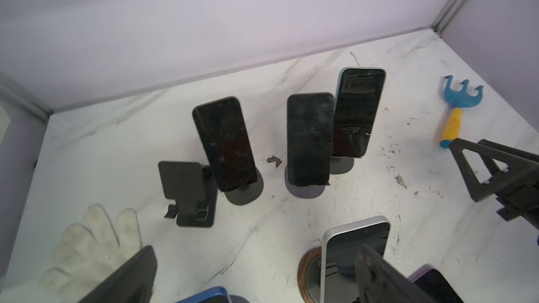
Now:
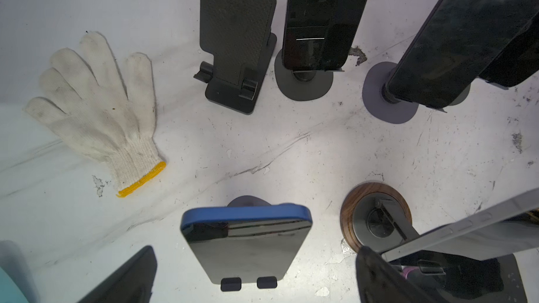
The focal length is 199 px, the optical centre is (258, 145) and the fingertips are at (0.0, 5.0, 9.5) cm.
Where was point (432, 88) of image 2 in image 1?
[312, 174]
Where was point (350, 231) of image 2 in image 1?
[308, 298]
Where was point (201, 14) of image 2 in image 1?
[162, 182]
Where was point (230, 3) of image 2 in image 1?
[177, 173]
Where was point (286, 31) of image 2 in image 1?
[213, 173]
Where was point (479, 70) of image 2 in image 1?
[328, 159]
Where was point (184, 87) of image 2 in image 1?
[161, 222]
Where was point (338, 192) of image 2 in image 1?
[291, 266]
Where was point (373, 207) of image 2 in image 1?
[318, 269]
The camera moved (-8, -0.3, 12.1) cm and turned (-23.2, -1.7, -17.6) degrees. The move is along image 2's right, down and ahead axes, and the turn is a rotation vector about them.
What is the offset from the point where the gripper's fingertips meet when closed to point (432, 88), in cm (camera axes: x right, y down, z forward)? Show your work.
Match in image 1: (312, 174)
Lens distortion: small
Corrected for the turn = (312, 174) rotated by (23.2, 1.7, 17.6) degrees = (320, 110)
Disparity in x = 320 − 432 = -112 px
Pixels from centre = 320 − 258 = 62 px
Depth = (focal length × move right − pixels from centre × move ahead) ÷ disparity = (199 × (-8) − 62 × 12.1) ÷ (-112) = (-1592 − 750.2) ÷ (-112) = -2342.2 ÷ (-112) = 20.9 cm
Right of the camera ≈ 18.4 cm
Down from the camera ≈ -5.6 cm
From the fingertips = (right, down, depth) − fingertips = (18.4, -5.6, 20.9) − (0.0, 5.0, 9.5) = (18.4, -10.6, 11.4) cm
Between the fingers? no
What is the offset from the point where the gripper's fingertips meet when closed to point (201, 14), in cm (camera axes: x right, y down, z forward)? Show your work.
Match in image 1: (162, 182)
Lens distortion: small, but non-square pixels can throw off triangulation
Estimated depth ≈ 18.7 cm
Right of the camera ≈ -5.4 cm
Down from the camera ≈ -11.5 cm
From the fingertips = (right, down, depth) − fingertips = (-5.4, -11.5, 18.7) − (0.0, 5.0, 9.5) = (-5.4, -16.5, 9.2) cm
Between the fingers? no
